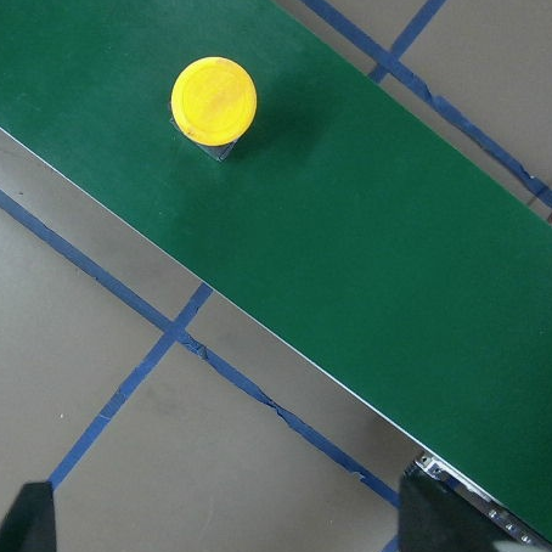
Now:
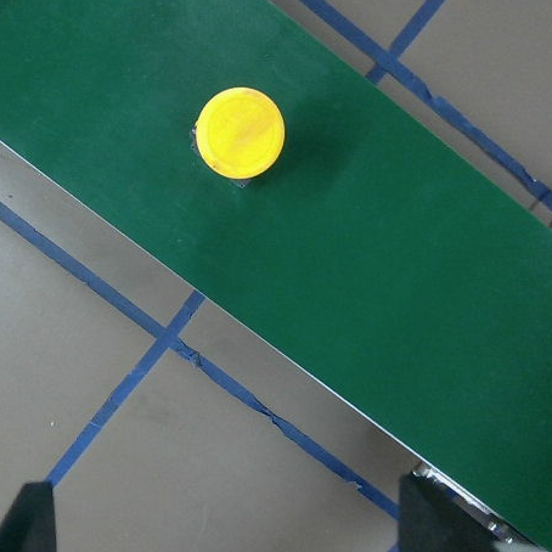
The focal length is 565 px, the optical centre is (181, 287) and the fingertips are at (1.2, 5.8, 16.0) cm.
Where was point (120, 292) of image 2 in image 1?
[129, 286]
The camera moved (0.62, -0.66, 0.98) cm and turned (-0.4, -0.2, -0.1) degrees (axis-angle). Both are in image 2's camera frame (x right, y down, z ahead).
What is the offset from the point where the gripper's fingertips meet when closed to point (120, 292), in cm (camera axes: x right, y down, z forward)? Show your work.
Same point in image 1: (129, 286)
Lens distortion: small, but the shift is too small to rely on once the turn is undone
Depth by eye ≈ 40.5 cm
Right of the camera = (x - centre x) * depth / focal length = (120 - 181) * 40.5 / 565 = -4.4 cm
Down from the camera = (y - centre y) * depth / focal length = (292 - 287) * 40.5 / 565 = 0.4 cm
Offset = (right, down, depth) - fingertips = (-4.4, 0.4, 40.5) - (1.2, 5.8, 16.0) = (-5.6, -5.4, 24.5) cm
Between the fingers? no
